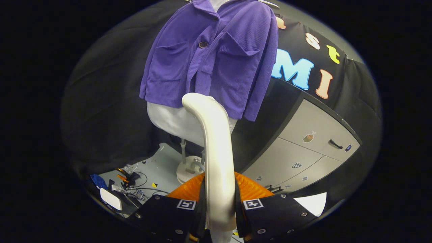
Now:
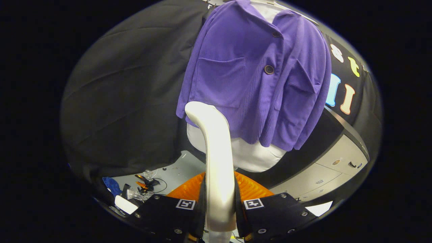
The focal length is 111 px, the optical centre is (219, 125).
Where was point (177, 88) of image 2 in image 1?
hidden
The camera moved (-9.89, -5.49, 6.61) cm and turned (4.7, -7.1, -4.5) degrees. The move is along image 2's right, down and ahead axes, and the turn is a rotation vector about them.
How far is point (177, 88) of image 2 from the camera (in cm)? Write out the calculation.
Same point in image 1: hidden, so can't triangulate
Estimated depth: about 76.2 cm
